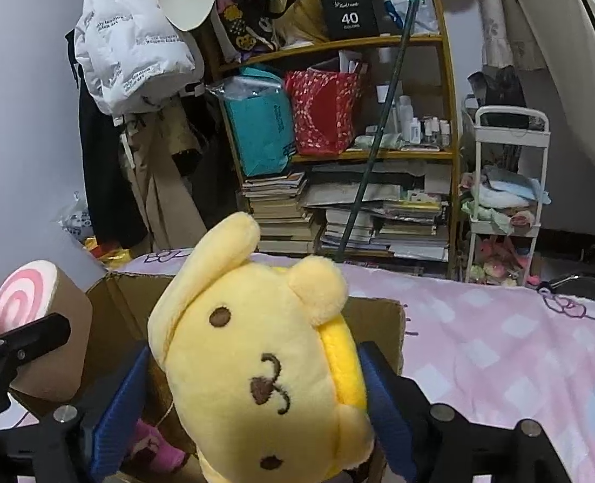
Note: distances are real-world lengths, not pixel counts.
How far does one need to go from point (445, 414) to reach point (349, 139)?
36.92 inches

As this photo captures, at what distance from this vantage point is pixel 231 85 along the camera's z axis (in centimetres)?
87.2

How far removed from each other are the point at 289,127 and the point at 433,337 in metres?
0.781

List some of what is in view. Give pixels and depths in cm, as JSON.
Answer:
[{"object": "yellow plush dog", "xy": [261, 386], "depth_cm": 8.5}]

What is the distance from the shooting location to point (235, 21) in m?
0.794

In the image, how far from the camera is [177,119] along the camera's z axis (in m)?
0.997

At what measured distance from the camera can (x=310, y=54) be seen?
0.862 metres

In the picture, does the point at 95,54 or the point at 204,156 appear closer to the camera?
the point at 95,54

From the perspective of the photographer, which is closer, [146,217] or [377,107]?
[377,107]

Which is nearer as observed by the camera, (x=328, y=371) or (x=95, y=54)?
(x=328, y=371)

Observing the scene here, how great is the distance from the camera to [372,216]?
1.043 meters

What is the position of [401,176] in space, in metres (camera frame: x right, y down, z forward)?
(0.324, -0.202, 0.987)

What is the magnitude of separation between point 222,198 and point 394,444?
117.4 centimetres

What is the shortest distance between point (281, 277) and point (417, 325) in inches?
10.33

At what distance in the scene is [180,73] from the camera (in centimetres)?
67.9

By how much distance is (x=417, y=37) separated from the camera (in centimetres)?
69.9

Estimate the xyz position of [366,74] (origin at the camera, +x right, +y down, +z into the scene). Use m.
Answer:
(0.216, -0.494, 0.892)

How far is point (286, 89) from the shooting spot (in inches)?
34.95
